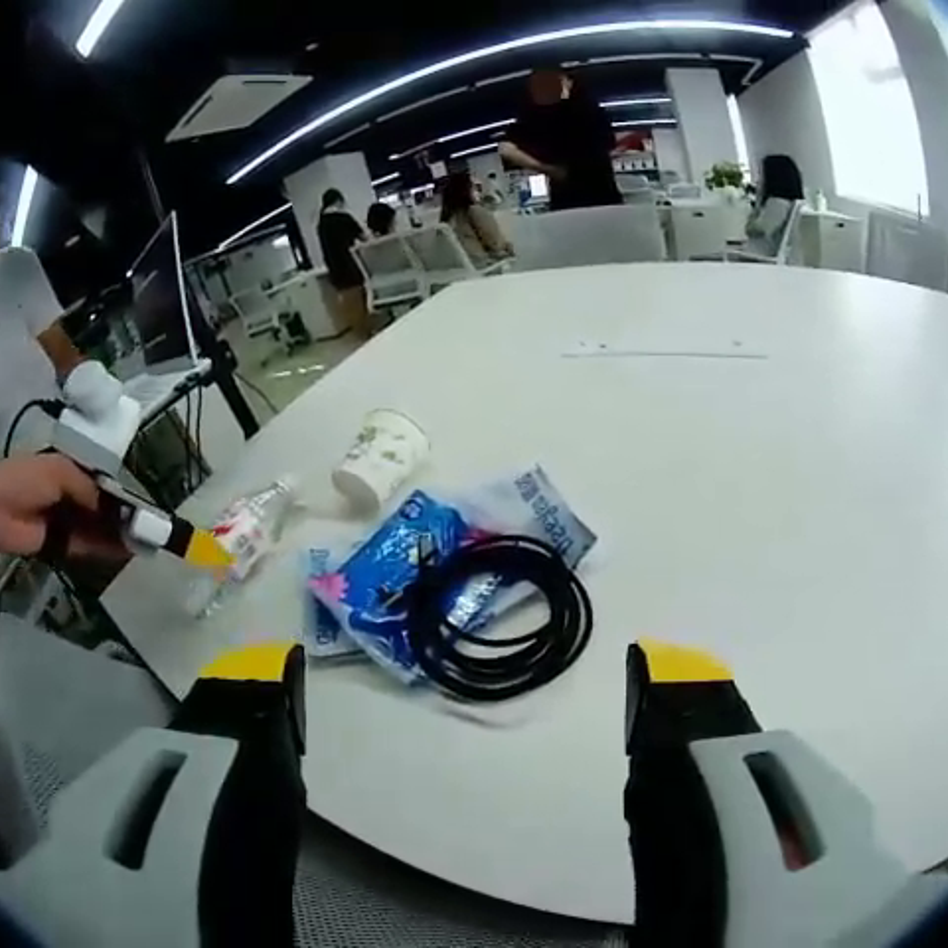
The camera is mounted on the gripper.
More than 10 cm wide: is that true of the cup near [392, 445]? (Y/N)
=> N
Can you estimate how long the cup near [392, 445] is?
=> End to end, the cup near [392, 445] spans about 9.5 cm.
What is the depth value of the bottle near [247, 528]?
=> The bottle near [247, 528] is at a depth of 34.3 cm.
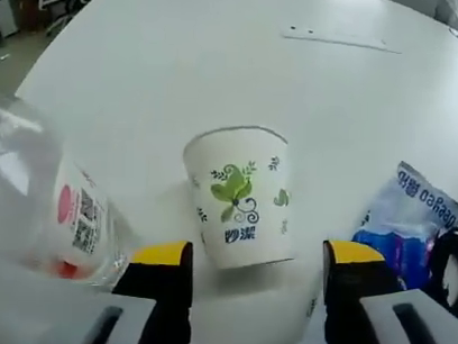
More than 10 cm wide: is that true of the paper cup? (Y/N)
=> N
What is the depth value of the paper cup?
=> The paper cup is at a depth of 13.1 cm.
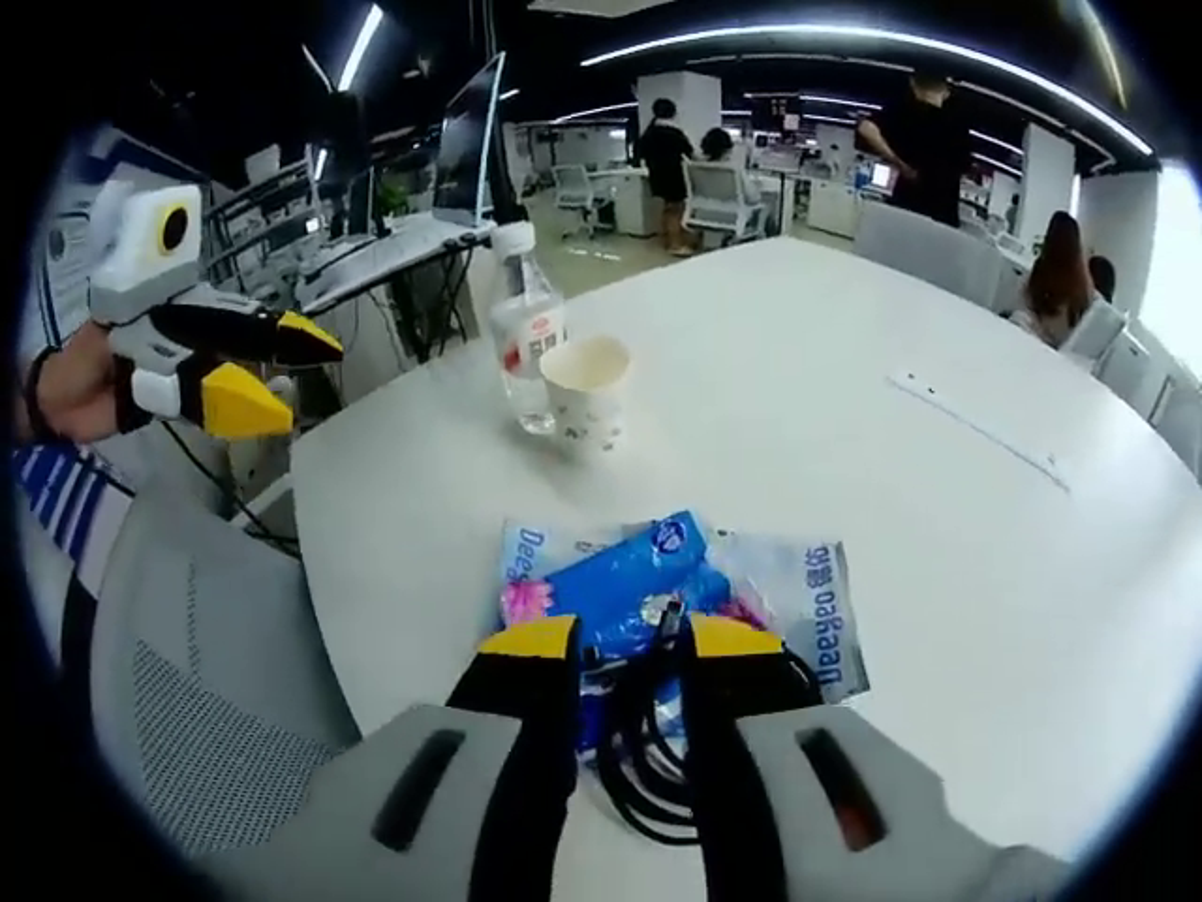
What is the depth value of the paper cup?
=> The paper cup is at a depth of 29.3 cm.
